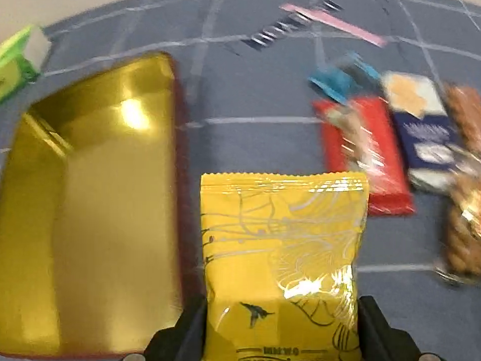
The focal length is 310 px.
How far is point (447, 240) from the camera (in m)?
0.196
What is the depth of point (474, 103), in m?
0.230
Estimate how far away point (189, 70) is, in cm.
27.8
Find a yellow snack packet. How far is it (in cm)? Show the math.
Pixel: (279, 237)
Opposite edges: (206, 288), (355, 286)
Size in pixels = √((355 - 206)² + (288 - 286)²) = 149 px
Physical size ≈ 5.1 cm
Distance = focal length · physical size / size in pixels = 310 · 5.1 / 149 = 10.6 cm
